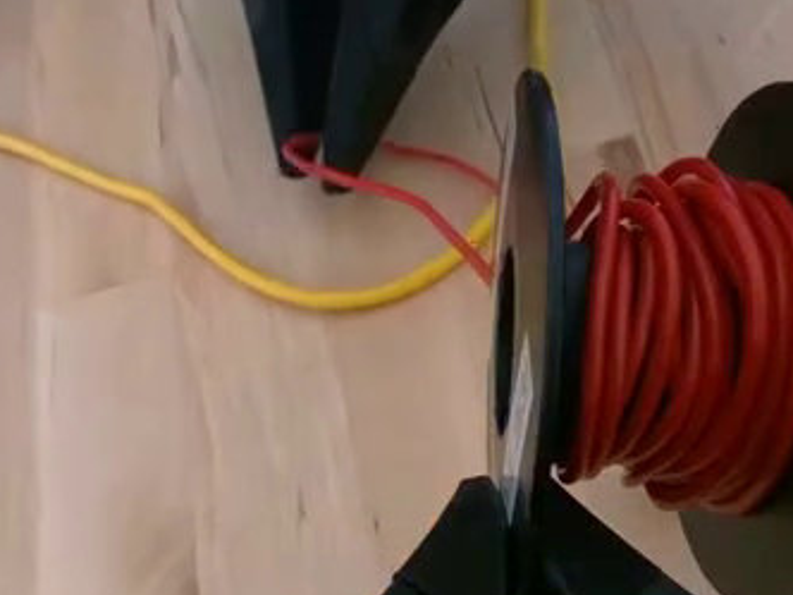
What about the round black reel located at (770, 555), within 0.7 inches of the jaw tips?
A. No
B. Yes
A

